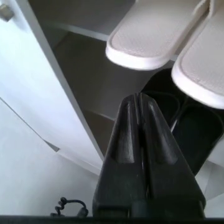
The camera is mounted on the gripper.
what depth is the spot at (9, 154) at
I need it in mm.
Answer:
about 827 millimeters
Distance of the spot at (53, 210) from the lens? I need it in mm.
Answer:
about 680 millimeters
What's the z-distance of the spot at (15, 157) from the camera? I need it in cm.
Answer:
about 81.1 centimeters
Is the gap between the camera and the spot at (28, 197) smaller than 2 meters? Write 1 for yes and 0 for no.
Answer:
1
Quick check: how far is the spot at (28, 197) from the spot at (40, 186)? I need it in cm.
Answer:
about 5.3 centimeters
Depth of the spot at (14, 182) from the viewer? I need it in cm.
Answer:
about 75.5 centimeters
